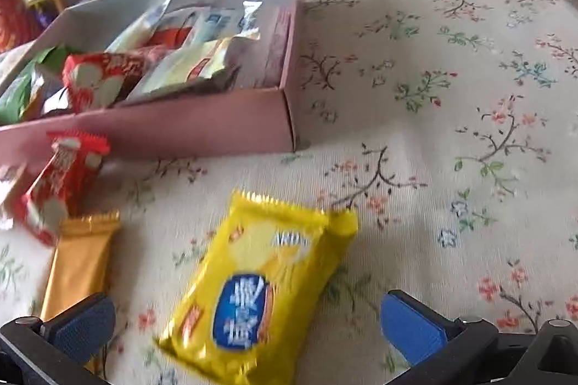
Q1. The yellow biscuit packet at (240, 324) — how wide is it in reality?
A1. 2.0 inches

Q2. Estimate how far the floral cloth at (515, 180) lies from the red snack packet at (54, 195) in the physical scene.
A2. 9.9 inches

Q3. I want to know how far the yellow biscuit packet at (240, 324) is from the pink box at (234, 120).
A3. 4.3 inches

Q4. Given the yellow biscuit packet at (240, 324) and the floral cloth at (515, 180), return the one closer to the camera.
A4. the yellow biscuit packet

